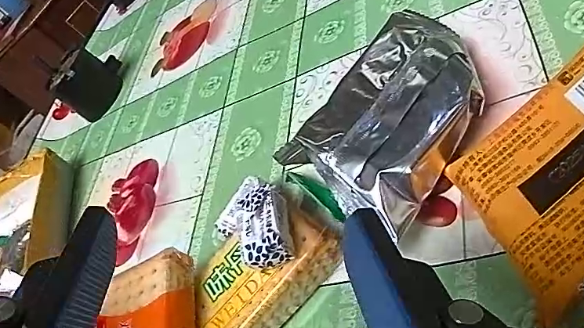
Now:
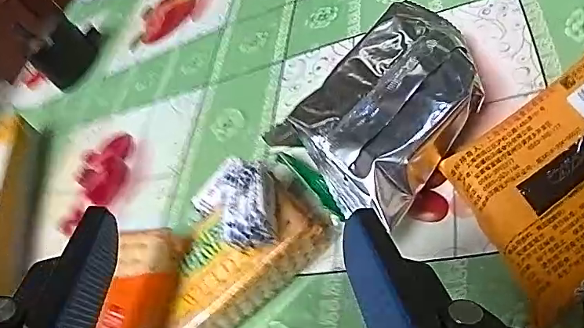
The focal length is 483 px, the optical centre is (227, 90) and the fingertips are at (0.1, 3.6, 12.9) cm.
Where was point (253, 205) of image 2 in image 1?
[267, 226]
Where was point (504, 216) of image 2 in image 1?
[507, 217]
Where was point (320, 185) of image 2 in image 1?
[330, 200]
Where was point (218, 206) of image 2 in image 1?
[236, 229]
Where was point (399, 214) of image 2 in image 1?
[407, 222]
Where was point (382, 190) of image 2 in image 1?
[388, 200]
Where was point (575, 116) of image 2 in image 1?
[574, 112]
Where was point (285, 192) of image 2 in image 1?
[298, 210]
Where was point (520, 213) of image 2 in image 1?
[522, 213]
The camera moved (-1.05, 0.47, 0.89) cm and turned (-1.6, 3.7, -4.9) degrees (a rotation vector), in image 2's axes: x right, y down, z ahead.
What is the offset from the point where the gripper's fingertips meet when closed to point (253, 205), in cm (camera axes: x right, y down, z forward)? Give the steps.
Match in image 1: (267, 226)
Lens distortion: small
Without the rotation = (267, 226) rotated by (1.6, -3.7, 4.9) degrees = (225, 213)
Parallax in x = 225 - 253 = -28 px
Pixels from centre = 225 - 227 = -2 px
Depth = (focal length · move right - pixels from centre · move ahead) / parallax = (483 · (-1.05) - (-2) · 0.89) / (-28) = (-507.15 - (-1.78)) / (-28) = -505.37 / (-28) = 18.0 cm
Right of the camera = (x - centre x) · depth / focal length = (253 - 227) · 18.0 / 483 = 1.0 cm
Down from the camera = (y - centre y) · depth / focal length = (205 - 90) · 18.0 / 483 = 4.3 cm
From the fingertips = (right, down, depth) - fingertips = (1.0, 4.3, 18.0) - (0.1, 3.6, 12.9) = (0.9, 0.7, 5.1) cm
Would the fingertips close on that exact spot? no
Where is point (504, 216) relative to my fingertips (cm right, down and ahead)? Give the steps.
Match in image 1: (507, 217)
Lens distortion: significant, but it mostly cancels in the depth
Without the rotation = (507, 217) rotated by (1.6, -3.7, 4.9) degrees = (454, 220)
Parallax in x = 454 - 504 = -50 px
Pixels from centre = 454 - 227 = 227 px
Depth = (focal length · move right - pixels from centre · move ahead) / parallax = (483 · (-1.05) - 227 · 0.89) / (-50) = (-507.15 - 202.03) / (-50) = -709.18 / (-50) = 14.2 cm
Right of the camera ≈ 9.5 cm
Down from the camera ≈ 4.3 cm
From the fingertips = (right, down, depth) - fingertips = (9.5, 4.3, 14.2) - (0.1, 3.6, 12.9) = (9.4, 0.7, 1.3) cm
Would the fingertips close on that exact spot? no
